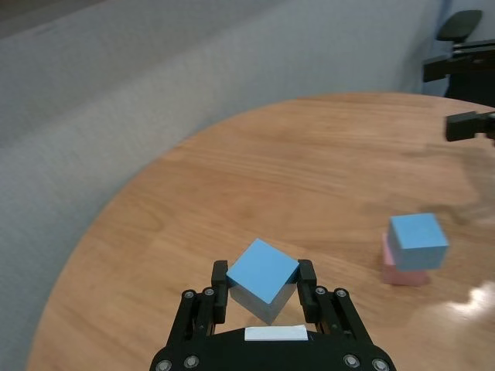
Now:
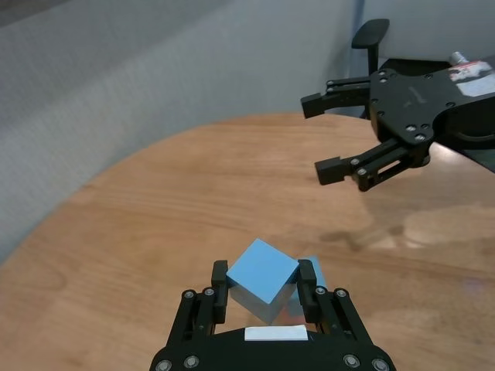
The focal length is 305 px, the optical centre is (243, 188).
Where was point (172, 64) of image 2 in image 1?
[263, 40]
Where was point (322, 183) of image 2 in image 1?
[450, 138]
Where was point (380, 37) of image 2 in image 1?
[471, 29]
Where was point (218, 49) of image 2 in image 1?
[305, 30]
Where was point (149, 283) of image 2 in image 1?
[242, 233]
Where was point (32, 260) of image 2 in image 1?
[131, 204]
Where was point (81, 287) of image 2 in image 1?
[177, 231]
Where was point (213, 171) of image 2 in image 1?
[302, 141]
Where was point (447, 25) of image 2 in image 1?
out of view
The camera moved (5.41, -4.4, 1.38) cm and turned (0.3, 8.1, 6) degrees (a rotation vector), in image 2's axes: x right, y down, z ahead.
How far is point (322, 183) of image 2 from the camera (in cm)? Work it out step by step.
Match in image 1: (450, 138)
Lens distortion: small
Corrected for the turn = (450, 138) rotated by (-0.3, -8.1, -6) degrees = (387, 126)
Disparity in x = 387 - 322 = 65 px
Pixels from centre = 387 - 243 = 144 px
Depth = (focal length * move right - pixels from centre * move ahead) / disparity = (305 * 5.41 - 144 * 1.38) / 65 = (1650.05 - 198.72) / 65 = 1451.33 / 65 = 22.3 cm
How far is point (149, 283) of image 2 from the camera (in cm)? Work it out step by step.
Match in image 1: (242, 233)
Lens distortion: small
Corrected for the turn = (242, 233) rotated by (-0.3, -8.1, -6) degrees = (204, 237)
Disparity in x = 204 - 149 = 55 px
Pixels from centre = 204 - 243 = -39 px
Depth = (focal length * move right - pixels from centre * move ahead) / disparity = (305 * 5.41 - (-39) * 1.38) / 55 = (1650.05 - (-53.82)) / 55 = 1703.87 / 55 = 31.0 cm
